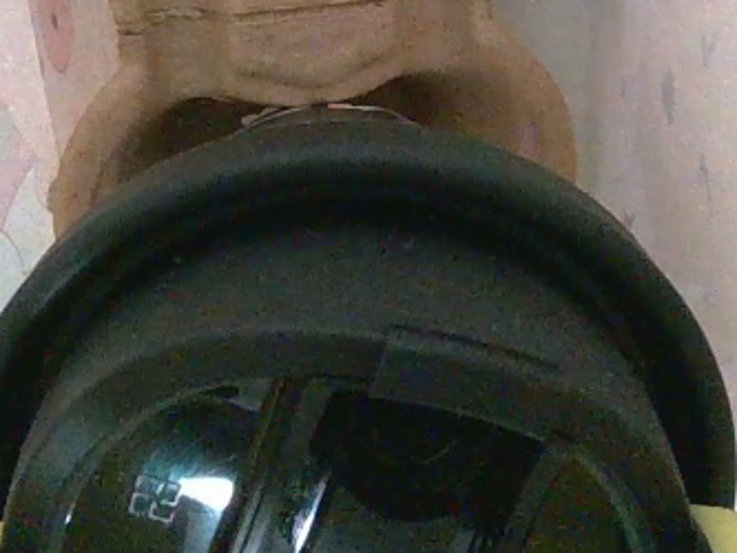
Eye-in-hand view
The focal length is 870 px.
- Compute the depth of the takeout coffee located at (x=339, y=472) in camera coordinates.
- 8.1 centimetres
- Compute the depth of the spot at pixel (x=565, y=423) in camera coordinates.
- 7.8 centimetres
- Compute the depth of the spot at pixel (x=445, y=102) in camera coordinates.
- 16.0 centimetres
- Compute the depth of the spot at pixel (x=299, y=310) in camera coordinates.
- 7.6 centimetres
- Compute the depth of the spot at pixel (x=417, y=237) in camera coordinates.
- 8.8 centimetres
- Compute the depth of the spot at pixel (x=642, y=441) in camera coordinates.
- 7.9 centimetres
